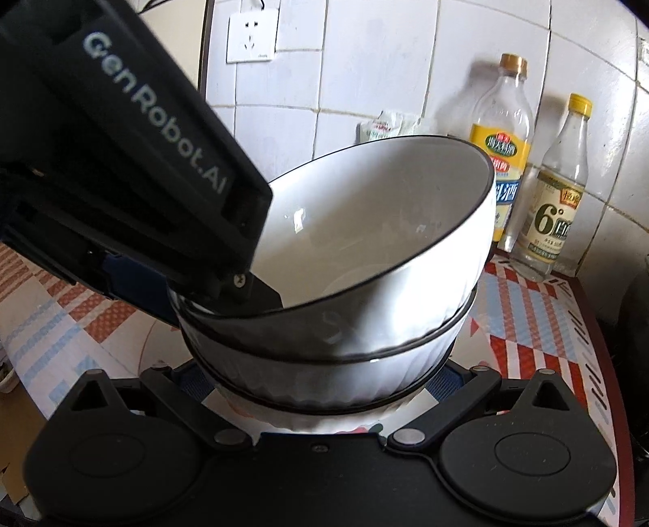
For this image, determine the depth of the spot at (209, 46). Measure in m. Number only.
0.349
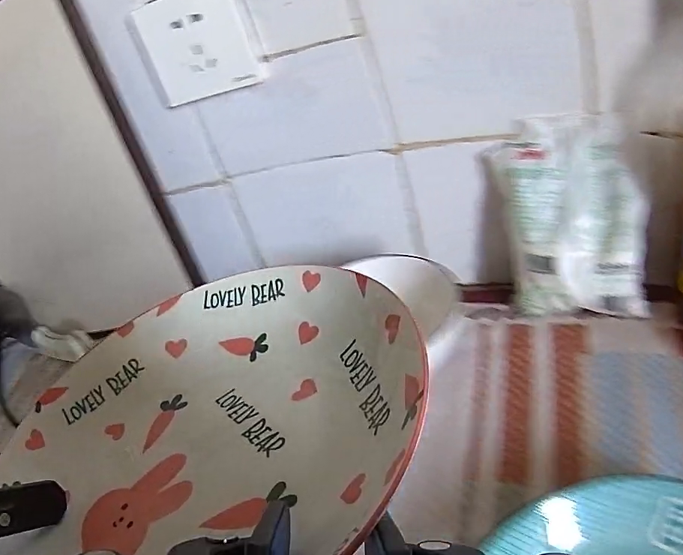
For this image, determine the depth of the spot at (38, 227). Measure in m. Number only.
0.477
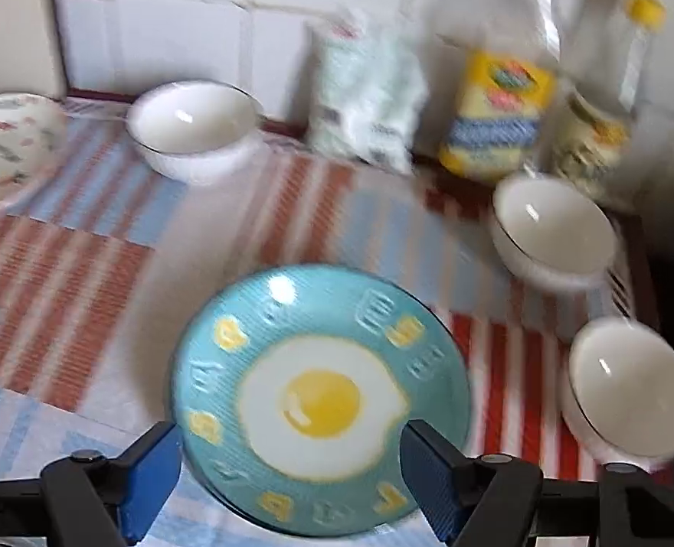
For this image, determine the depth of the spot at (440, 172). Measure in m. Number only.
0.526
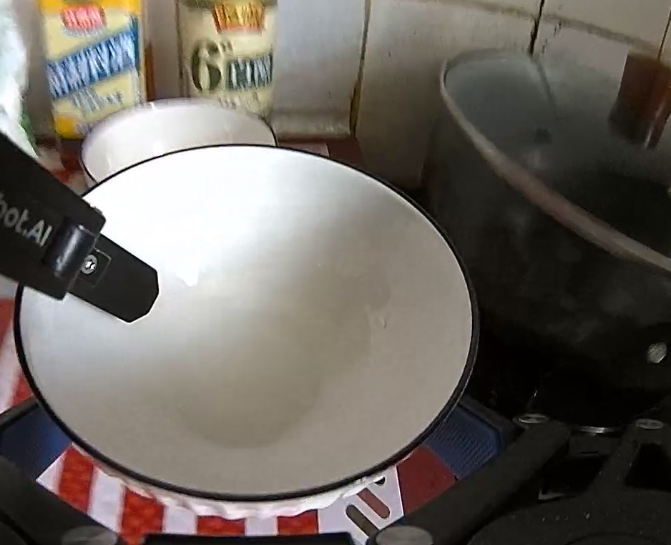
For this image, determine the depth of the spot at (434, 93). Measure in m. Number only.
0.414
